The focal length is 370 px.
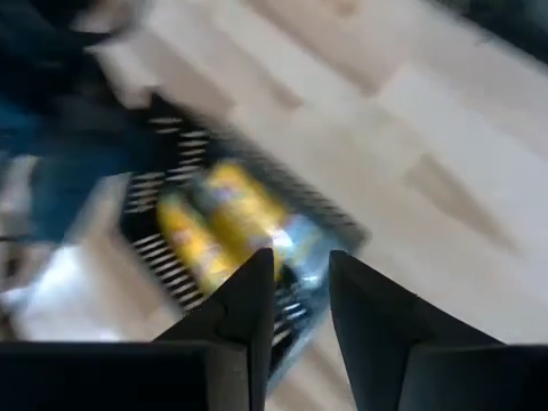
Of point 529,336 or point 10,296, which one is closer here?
point 529,336

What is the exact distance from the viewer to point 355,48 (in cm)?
36.1

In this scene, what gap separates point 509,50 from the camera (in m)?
0.307

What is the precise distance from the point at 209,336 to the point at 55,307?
60.4 cm

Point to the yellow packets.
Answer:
(225, 223)

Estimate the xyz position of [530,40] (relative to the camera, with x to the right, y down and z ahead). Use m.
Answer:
(0.204, -0.131, 0.297)

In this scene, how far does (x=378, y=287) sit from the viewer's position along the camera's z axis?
81 mm

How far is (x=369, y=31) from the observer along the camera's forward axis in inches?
13.98

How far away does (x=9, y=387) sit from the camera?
3.5 cm

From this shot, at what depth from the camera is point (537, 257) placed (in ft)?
0.983

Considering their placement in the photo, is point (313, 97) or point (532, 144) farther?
point (313, 97)

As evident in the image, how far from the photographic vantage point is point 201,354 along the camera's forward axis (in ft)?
0.113

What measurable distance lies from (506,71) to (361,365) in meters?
0.322

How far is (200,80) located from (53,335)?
0.445 m

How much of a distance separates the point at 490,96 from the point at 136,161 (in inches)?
11.34

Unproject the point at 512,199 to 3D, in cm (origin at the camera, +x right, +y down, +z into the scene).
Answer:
(19.6, -0.5, 30.7)

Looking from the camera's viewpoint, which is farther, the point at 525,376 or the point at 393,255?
the point at 393,255

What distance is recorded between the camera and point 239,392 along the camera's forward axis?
0.157 feet
